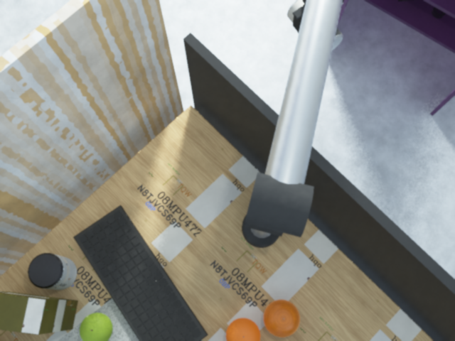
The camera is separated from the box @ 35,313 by 94.0 cm.
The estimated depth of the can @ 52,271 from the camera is 106.6 cm.
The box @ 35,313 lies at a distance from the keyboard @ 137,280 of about 25.9 cm.
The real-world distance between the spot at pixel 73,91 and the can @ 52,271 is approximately 38.8 cm.
